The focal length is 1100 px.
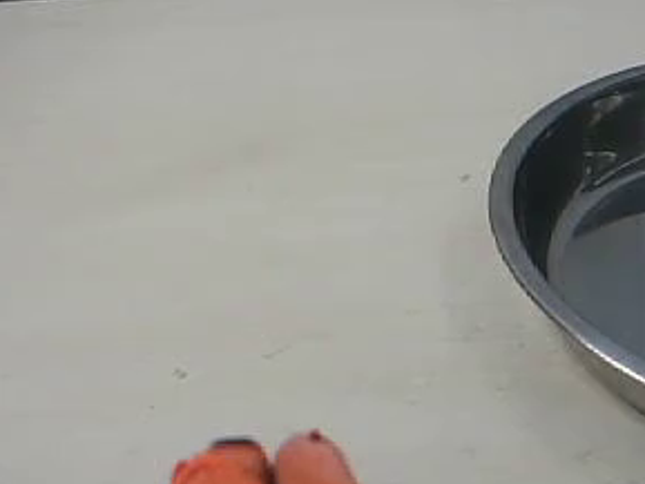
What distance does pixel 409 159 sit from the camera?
0.52 m

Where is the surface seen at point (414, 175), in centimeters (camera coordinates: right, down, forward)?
(4.2, -3.1, 50.6)

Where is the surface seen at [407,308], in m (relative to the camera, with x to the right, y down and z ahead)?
(0.032, 0.026, 0.425)

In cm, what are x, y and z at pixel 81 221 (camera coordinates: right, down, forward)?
(-10.7, -0.9, 48.3)

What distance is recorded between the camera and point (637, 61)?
1.942 ft

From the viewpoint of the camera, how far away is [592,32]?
2.053 ft

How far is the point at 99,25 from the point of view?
0.67 metres

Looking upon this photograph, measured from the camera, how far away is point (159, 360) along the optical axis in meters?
0.41

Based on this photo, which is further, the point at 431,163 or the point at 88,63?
the point at 88,63

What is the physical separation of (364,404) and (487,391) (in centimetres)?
4.3

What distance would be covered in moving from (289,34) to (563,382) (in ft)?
1.05

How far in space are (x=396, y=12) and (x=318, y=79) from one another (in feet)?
0.31

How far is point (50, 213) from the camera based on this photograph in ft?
1.61

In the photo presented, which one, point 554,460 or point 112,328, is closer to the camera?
point 554,460

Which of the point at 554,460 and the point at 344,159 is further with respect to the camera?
the point at 344,159

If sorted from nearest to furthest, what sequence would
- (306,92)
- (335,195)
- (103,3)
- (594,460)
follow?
(594,460), (335,195), (306,92), (103,3)

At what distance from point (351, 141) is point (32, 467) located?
0.24m

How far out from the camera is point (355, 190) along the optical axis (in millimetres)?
498

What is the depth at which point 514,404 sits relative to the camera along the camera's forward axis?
38.0 cm

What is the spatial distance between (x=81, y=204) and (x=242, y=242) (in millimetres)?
84

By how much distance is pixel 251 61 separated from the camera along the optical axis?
0.61 meters

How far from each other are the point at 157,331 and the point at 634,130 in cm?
22.6

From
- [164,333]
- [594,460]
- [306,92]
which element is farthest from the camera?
[306,92]
